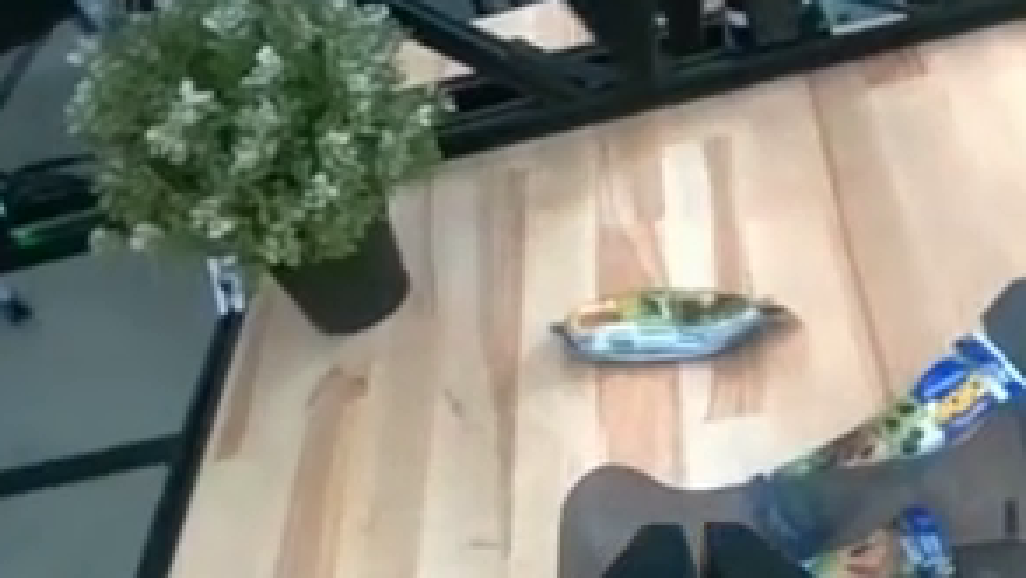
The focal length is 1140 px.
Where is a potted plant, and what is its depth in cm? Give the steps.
Position in the image: (250, 99)
Edges: (83, 79), (436, 133)
Size in pixels = √((436 - 83)² + (133 - 79)²) = 357 px
Actual size ≈ 17.7 cm
Depth = focal length · actual size / size in pixels = 1140 · 17.7 / 357 = 56.5 cm
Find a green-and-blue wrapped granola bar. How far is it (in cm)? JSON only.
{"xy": [670, 320], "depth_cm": 58.6}
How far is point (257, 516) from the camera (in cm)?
59.8
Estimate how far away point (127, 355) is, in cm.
217.2
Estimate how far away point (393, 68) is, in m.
0.590
